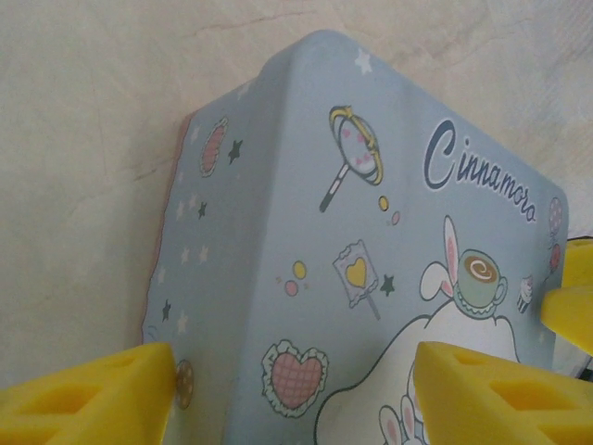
Work out how far pixel 422,314 is from the camera's viewpoint.
A) 0.181m B) 0.105m
Answer: B
Could you estimate how far pixel 304,387 is from the camera?
A) 0.078m B) 0.169m
Answer: A
What's the camera depth reading for pixel 575,75?
A) 0.184m B) 0.269m C) 0.393m D) 0.574m
Answer: C
Which one is more in the foreground, pixel 398,259 or pixel 452,369?
A) pixel 452,369 B) pixel 398,259
Answer: A
what is distance of pixel 239,197 to the camera
A) 0.176m B) 0.083m C) 0.376m
Answer: B
